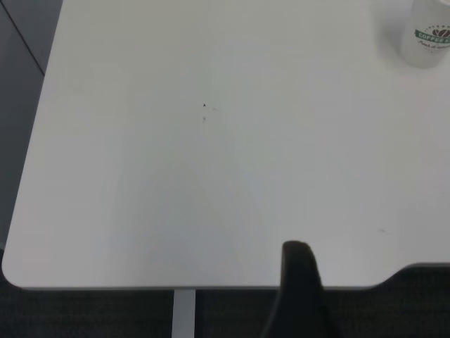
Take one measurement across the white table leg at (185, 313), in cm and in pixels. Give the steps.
Physical size ~ 6.2 cm
Edges: (173, 313), (195, 314)
Size in the image = sqrt((195 - 173)**2 + (314 - 313)**2) = 22 px
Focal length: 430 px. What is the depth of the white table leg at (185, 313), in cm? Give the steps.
Distance = focal length * physical size / size in the image = 430 * 6.2 / 22 = 121.2 cm
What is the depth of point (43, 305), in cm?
127.4
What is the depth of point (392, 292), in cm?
124.4
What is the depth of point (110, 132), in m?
0.58
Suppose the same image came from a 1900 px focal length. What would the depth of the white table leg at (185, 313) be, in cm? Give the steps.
Distance = focal length * physical size / size in the image = 1900 * 6.2 / 22 = 535.5 cm
